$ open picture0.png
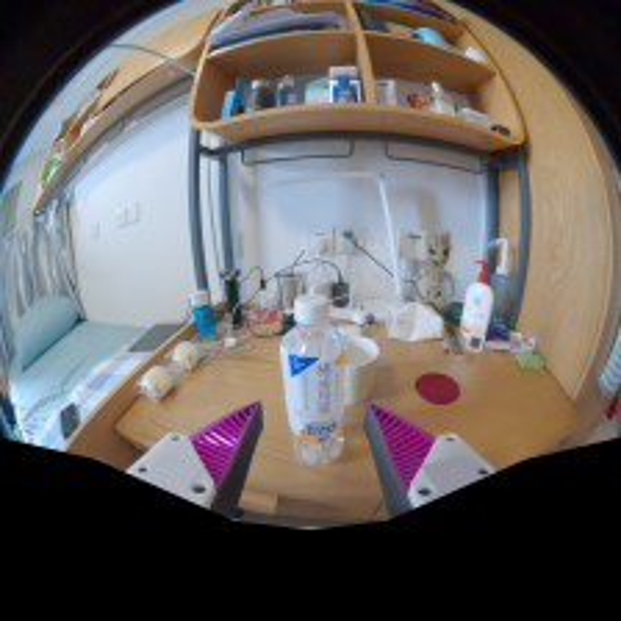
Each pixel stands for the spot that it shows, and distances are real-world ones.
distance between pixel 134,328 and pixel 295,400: 113 cm
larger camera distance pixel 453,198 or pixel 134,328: pixel 134,328
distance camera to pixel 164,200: 73 cm
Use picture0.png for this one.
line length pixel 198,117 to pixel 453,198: 74 cm
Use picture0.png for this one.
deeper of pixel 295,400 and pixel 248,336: pixel 248,336
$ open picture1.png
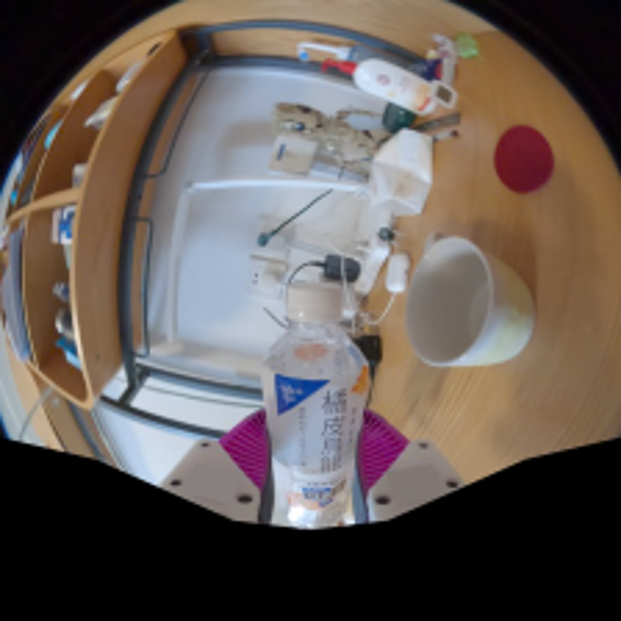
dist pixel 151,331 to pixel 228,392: 26 cm
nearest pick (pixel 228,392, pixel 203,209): pixel 203,209
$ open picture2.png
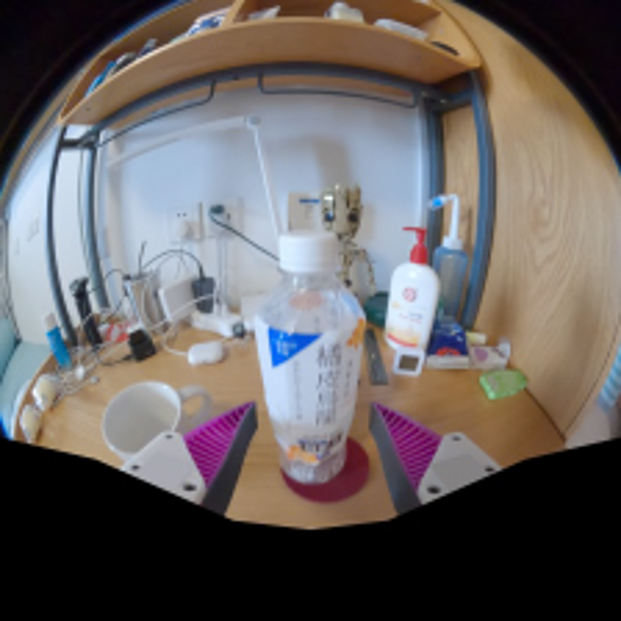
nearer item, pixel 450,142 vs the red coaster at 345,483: the red coaster at 345,483
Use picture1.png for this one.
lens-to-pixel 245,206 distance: 47 cm
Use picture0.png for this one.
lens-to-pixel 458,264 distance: 67 cm
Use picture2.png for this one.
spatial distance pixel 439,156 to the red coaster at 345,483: 60 cm
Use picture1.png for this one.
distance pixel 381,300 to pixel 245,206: 34 cm
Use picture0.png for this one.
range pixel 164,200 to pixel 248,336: 64 cm
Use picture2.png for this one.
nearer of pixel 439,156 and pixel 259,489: pixel 259,489
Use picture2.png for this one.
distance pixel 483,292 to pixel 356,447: 35 cm
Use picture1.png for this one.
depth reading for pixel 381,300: 41 cm
